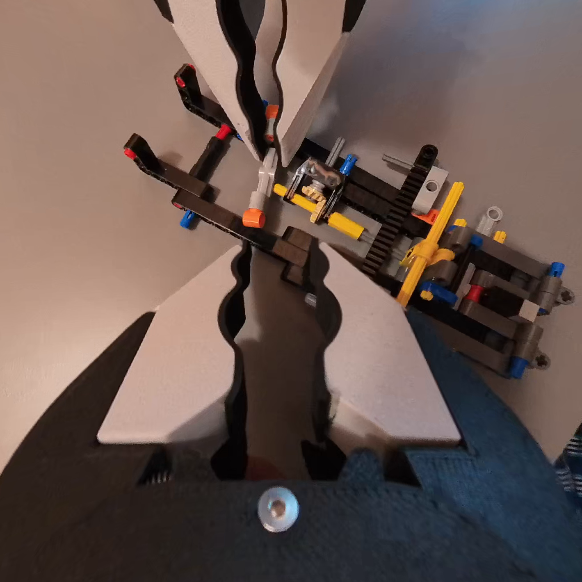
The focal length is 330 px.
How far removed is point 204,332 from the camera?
86 millimetres

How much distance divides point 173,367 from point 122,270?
0.10 m

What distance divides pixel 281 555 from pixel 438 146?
18.9 centimetres

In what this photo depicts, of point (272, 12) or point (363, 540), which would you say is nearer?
point (363, 540)

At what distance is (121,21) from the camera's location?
0.18 meters

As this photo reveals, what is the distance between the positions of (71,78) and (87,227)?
0.281ft

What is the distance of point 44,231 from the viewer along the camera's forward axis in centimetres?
15.6

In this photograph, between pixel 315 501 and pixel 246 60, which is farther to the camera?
pixel 246 60

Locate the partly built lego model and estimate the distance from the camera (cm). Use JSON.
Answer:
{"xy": [449, 260], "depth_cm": 14.3}

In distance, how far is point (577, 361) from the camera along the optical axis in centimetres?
16.2

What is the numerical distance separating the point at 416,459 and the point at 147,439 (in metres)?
0.05

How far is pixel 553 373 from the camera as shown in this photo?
16.1cm

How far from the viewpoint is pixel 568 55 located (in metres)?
0.19

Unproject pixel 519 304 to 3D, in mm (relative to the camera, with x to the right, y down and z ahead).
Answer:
(98, 5, 146)

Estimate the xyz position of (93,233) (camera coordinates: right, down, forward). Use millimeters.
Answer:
(-98, -29, 158)

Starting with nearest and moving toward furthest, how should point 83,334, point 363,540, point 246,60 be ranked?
1. point 363,540
2. point 246,60
3. point 83,334

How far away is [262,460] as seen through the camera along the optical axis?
14.8cm

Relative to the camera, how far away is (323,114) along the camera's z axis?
0.17 m

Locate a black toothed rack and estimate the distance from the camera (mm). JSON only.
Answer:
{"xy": [395, 216], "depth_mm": 156}

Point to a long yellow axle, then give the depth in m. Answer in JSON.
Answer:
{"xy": [430, 244], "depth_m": 0.141}
